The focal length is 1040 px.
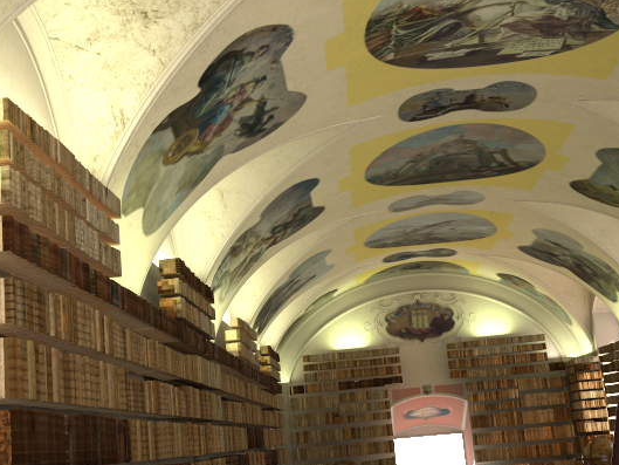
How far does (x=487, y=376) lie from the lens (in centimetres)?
3596

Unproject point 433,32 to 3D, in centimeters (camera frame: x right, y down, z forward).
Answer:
(178, -287, 1489)

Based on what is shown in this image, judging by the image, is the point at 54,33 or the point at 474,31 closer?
the point at 54,33

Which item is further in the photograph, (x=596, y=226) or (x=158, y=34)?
(x=596, y=226)

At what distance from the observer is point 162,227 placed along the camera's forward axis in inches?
606

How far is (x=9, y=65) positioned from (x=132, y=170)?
8.78 ft

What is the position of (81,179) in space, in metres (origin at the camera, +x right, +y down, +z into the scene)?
(-2.28, -0.53, 10.33)

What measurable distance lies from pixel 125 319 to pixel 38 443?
451 centimetres

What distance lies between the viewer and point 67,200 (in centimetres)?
978

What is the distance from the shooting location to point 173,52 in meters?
11.7

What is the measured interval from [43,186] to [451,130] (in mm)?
12162

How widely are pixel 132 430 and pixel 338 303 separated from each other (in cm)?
2604

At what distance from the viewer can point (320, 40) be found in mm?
13819

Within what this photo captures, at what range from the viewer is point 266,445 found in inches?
1073

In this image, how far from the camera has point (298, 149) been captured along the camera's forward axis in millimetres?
18580

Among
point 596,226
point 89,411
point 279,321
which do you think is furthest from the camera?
point 279,321

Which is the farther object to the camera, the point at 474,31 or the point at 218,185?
the point at 218,185

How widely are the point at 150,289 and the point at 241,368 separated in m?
6.85

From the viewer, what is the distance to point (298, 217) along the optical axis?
22777 millimetres

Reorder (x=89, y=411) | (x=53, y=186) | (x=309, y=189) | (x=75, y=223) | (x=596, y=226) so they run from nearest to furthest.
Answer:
1. (x=53, y=186)
2. (x=75, y=223)
3. (x=89, y=411)
4. (x=309, y=189)
5. (x=596, y=226)

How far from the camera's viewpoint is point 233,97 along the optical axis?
14.0 m

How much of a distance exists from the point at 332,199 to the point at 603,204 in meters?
6.23

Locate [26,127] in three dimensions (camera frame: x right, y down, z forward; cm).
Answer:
(-239, -89, 869)
